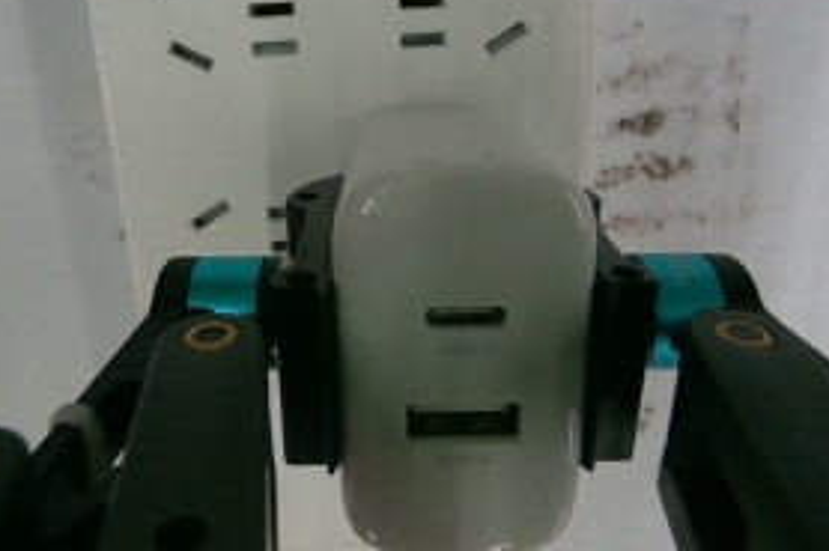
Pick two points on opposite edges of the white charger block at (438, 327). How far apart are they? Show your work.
Physical size ≈ 3.0 cm
Edge pixels: (342, 324), (586, 333)
Apparent size = √((586 − 342)² + (333 − 324)²) = 244 px
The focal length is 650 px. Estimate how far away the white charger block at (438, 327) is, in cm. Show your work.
Distance from the camera = focal length × physical size ÷ apparent size = 650 × 3.0 ÷ 244 = 8.0 cm
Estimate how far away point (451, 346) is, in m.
0.078
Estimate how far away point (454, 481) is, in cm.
8.2
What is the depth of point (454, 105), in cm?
11.4
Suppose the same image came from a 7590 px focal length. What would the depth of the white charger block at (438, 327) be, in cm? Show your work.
Distance from the camera = focal length × physical size ÷ apparent size = 7590 × 3.0 ÷ 244 = 93.3 cm
